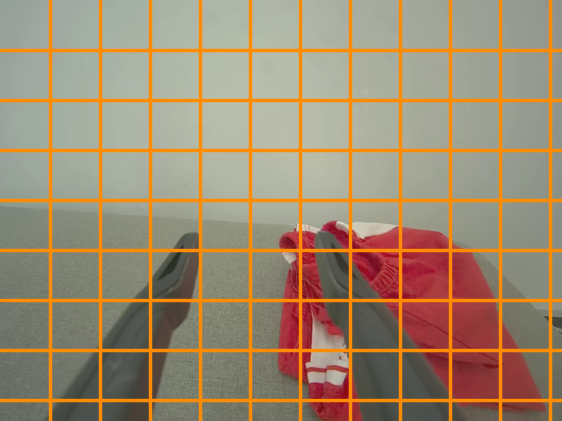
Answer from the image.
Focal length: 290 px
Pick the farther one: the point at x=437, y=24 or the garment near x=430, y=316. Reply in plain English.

It's the point at x=437, y=24.

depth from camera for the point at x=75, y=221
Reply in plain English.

About 17.3 inches from the camera.

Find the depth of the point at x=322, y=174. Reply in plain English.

It's about 23.9 inches away.

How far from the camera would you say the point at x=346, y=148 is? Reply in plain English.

About 23.0 inches from the camera.

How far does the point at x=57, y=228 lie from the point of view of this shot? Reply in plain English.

The depth is 16.2 inches.

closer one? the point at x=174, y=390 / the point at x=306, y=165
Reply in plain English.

The point at x=174, y=390 is closest.

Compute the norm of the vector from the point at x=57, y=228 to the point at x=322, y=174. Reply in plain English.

Estimated: 19.0 inches.

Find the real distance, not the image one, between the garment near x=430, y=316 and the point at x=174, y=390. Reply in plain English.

Best guess: 8.3 inches.

